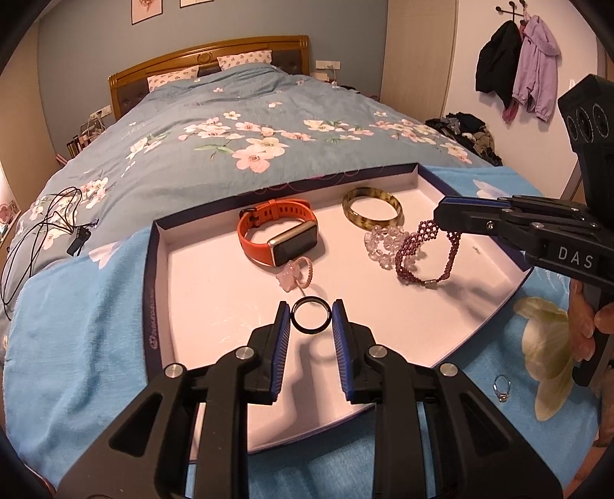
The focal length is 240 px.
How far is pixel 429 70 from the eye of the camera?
140.7cm

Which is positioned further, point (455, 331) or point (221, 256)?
point (221, 256)

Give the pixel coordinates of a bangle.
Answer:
(372, 209)

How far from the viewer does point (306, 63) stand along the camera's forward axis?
64.32 inches

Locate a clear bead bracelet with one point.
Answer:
[384, 246]

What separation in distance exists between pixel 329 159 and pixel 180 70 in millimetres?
1824

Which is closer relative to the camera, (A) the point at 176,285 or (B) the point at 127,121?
(A) the point at 176,285

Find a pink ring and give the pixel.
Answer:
(297, 271)

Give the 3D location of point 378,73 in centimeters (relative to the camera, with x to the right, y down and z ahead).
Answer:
(74.1, -186.6, 195.4)

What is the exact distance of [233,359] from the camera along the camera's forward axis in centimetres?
7.3

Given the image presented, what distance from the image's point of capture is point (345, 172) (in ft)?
0.752

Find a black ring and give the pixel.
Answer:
[311,316]

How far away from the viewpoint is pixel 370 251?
7.56 inches

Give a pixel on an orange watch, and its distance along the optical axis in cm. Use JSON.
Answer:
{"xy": [276, 238], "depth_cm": 16.7}

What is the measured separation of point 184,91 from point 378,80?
1.950m

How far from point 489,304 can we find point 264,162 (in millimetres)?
409

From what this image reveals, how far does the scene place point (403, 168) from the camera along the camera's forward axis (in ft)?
0.837

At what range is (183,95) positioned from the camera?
1.117m

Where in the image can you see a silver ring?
[502, 388]

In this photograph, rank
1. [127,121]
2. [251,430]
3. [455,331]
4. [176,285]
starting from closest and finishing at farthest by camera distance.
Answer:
[251,430] < [455,331] < [176,285] < [127,121]

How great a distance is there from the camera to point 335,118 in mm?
774

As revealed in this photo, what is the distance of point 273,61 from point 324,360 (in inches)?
83.29

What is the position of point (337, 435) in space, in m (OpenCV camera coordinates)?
(0.015, 0.104, 0.100)
